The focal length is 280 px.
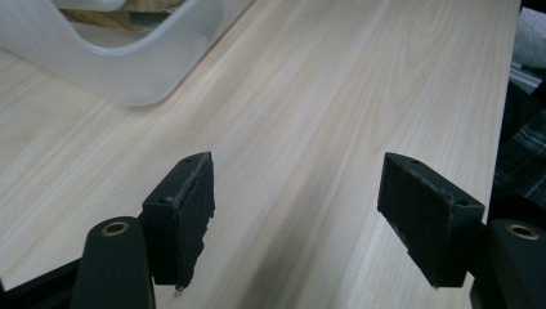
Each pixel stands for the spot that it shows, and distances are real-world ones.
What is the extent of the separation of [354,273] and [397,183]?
6.8cm

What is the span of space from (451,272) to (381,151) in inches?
4.18

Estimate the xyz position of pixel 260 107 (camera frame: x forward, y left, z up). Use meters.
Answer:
(0.175, 0.008, 0.029)

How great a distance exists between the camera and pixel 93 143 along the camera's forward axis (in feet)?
0.502

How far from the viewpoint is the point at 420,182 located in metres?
0.077

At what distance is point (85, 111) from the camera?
162mm

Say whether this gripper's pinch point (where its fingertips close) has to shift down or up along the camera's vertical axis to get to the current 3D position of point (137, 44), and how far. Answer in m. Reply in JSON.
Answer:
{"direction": "up", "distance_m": 0.055}

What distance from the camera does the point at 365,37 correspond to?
214mm

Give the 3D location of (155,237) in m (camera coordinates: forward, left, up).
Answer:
(0.068, 0.029, -0.020)

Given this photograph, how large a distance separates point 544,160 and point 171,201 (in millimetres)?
317

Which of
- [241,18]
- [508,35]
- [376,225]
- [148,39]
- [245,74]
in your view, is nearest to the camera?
[148,39]

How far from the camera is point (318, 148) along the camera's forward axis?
0.165m

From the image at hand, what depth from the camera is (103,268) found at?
54 mm

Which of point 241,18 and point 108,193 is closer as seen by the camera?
point 108,193

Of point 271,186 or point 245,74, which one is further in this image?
point 245,74

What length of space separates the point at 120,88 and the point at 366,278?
6.08 inches

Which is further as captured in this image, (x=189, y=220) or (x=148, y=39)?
(x=148, y=39)

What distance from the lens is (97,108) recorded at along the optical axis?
0.163 m

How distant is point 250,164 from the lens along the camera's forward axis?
157mm

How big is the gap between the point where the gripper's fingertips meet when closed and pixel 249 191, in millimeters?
44

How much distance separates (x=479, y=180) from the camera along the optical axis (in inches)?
6.48

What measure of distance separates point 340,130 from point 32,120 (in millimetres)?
177

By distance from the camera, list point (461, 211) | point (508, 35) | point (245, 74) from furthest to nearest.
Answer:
point (508, 35), point (245, 74), point (461, 211)

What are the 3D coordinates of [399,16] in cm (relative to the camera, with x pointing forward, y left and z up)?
(23.0, -10.5, 11.5)

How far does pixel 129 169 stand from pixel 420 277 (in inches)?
6.24

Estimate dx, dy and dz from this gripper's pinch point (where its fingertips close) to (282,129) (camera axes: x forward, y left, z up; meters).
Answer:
(0.055, 0.004, 0.023)

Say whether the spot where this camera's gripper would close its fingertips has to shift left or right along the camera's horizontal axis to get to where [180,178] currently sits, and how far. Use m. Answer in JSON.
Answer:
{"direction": "left", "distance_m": 0.035}
